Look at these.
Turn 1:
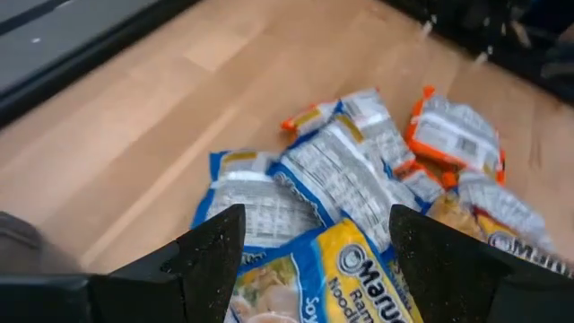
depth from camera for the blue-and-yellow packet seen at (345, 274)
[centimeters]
About 20.2 cm
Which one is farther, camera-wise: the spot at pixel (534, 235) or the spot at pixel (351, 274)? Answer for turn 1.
The spot at pixel (534, 235)
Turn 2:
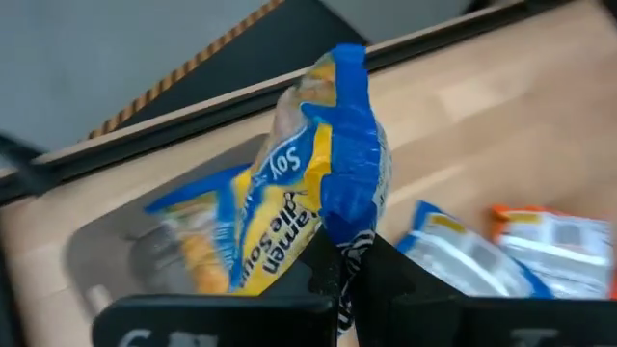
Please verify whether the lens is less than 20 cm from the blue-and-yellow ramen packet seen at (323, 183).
Yes
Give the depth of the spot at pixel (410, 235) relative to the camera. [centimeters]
About 34.1 cm
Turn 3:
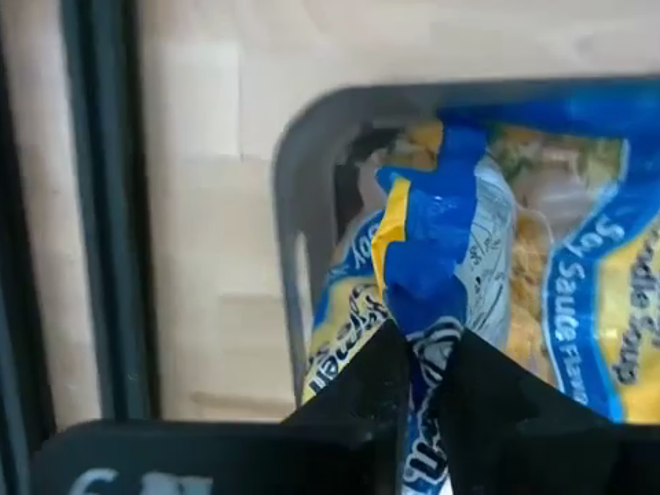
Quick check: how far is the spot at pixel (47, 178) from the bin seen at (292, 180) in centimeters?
About 10.4 cm
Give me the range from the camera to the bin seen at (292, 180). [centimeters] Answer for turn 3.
About 20.0 cm
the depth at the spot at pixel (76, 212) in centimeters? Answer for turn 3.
About 20.6 cm
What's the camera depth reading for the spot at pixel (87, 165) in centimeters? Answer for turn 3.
About 19.1 cm
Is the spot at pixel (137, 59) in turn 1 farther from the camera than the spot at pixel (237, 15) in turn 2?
No
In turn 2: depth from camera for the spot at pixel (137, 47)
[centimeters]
About 124.9 cm
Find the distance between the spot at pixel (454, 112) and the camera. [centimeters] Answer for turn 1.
About 36.6 cm
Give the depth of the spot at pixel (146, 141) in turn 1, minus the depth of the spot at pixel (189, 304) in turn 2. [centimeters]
26.4 cm
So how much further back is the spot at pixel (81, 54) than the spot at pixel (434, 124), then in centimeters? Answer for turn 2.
About 81.6 cm
